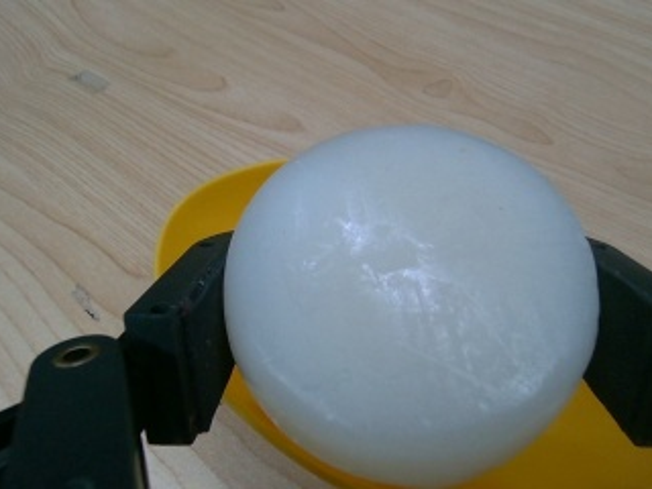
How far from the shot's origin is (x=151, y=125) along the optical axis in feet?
0.71

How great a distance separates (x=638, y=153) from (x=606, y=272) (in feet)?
0.47

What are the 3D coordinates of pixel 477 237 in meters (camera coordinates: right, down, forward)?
(0.024, -0.001, 0.070)

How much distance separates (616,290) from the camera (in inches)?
2.88

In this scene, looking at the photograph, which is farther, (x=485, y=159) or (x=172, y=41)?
(x=172, y=41)

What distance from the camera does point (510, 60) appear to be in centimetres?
21.6

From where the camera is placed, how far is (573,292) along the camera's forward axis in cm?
6.8

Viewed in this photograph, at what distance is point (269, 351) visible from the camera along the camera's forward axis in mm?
69

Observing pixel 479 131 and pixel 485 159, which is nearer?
pixel 485 159

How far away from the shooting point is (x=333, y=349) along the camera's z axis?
0.07m

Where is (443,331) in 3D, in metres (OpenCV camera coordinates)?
(0.017, 0.013, 0.065)

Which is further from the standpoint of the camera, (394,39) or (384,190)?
(394,39)

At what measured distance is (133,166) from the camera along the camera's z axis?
206 mm

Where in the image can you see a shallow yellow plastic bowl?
[196, 219]

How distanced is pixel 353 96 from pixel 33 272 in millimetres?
156

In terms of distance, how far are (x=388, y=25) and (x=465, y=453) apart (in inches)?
9.08

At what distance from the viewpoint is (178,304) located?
7.0 cm

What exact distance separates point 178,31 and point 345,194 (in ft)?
0.74
